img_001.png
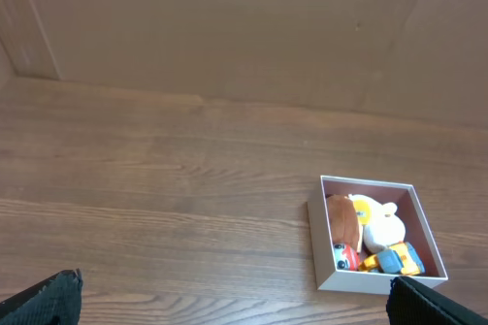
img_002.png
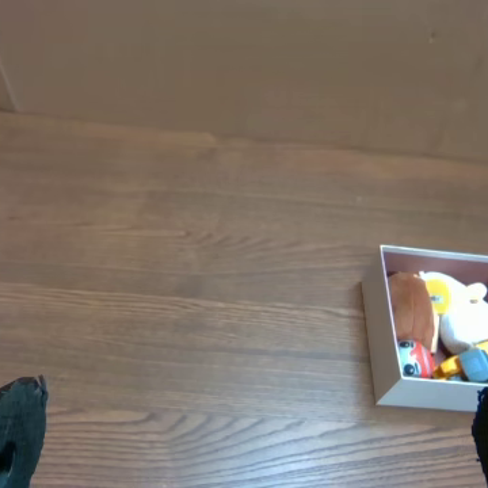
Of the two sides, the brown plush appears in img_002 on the right.
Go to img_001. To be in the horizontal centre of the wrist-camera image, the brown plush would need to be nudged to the left.
